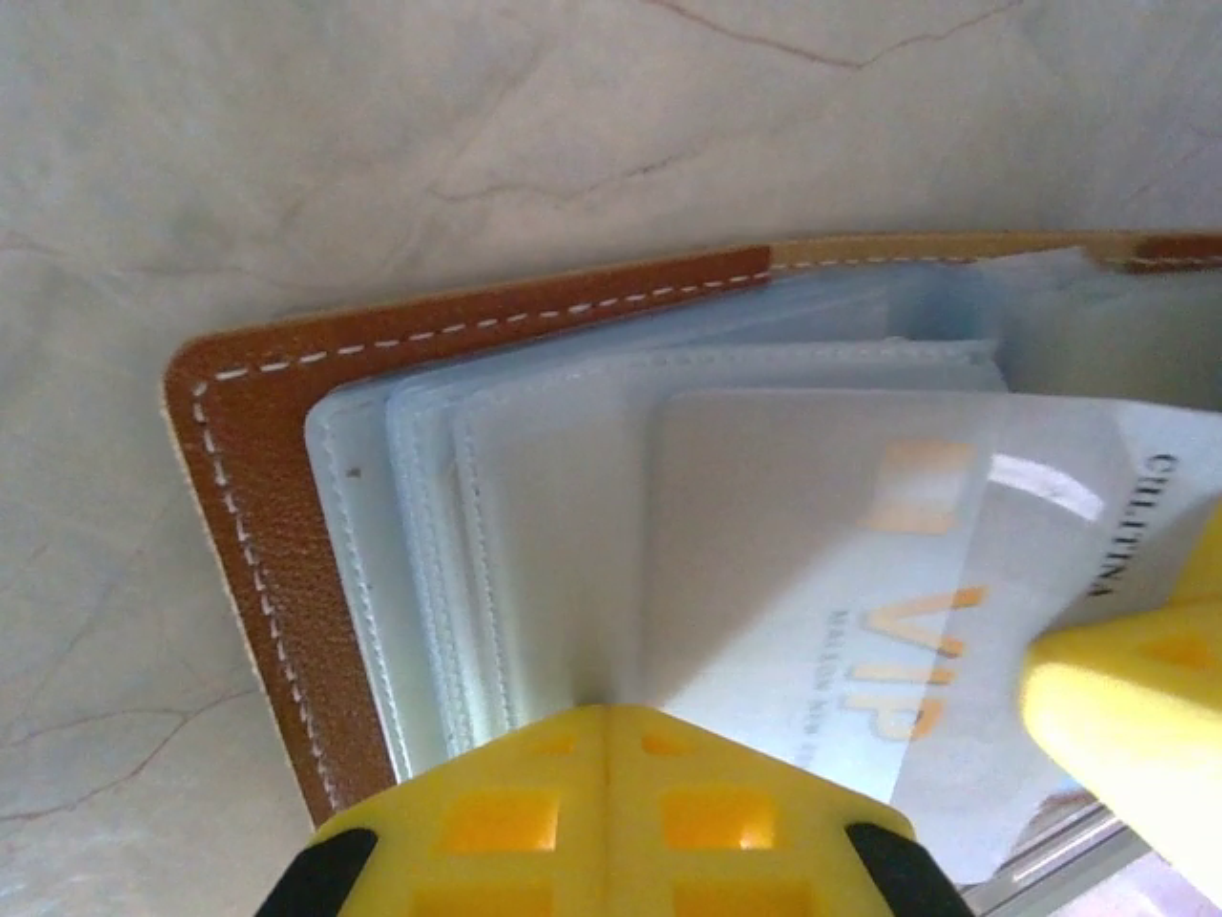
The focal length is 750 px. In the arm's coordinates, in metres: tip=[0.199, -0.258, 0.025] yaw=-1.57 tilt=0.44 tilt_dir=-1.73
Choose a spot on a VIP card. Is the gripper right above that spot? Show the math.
VIP card: at (841, 554)
Spot straight below the gripper: (569, 680)
Offset right in the image: about 0.025 m
Offset up in the image: about 0.026 m
Image right, in the arm's axes = (cos(yaw), sin(yaw)) = (cos(-1.57), sin(-1.57)) = (0.001, -1.000)
Image up, in the arm's axes = (-sin(yaw), cos(yaw)) = (1.000, 0.001)
Move = offset right * image right + offset up * image up = 0.025 * (0.001, -1.000) + 0.026 * (1.000, 0.001) = (0.026, -0.025) m
Target = tip + move = (0.199, -0.258) + (0.026, -0.025) = (0.225, -0.283) m
Distance to move = sqrt(0.026^2 + (-0.025)^2) = 0.036 m
Lined up (within 0.02 m)? 0.036 >= 0.02, so no
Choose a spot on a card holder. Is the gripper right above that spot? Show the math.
Card holder: at (239, 516)
Spot straight below the gripper: (569, 680)
Offset right in the image: about -0.033 m
Offset up in the image: about 0.037 m
Image right, in the arm's axes = (cos(yaw), sin(yaw)) = (cos(-1.57), sin(-1.57)) = (0.001, -1.000)
Image up, in the arm's axes = (-sin(yaw), cos(yaw)) = (1.000, 0.001)
Move = offset right * image right + offset up * image up = -0.033 * (0.001, -1.000) + 0.037 * (1.000, 0.001) = (0.037, 0.033) m
Target = tip + move = (0.199, -0.258) + (0.037, 0.033) = (0.236, -0.225) m
Distance to move = sqrt(0.037^2 + 0.033^2) = 0.050 m
Lined up (within 0.02 m)? 0.050 >= 0.02, so no
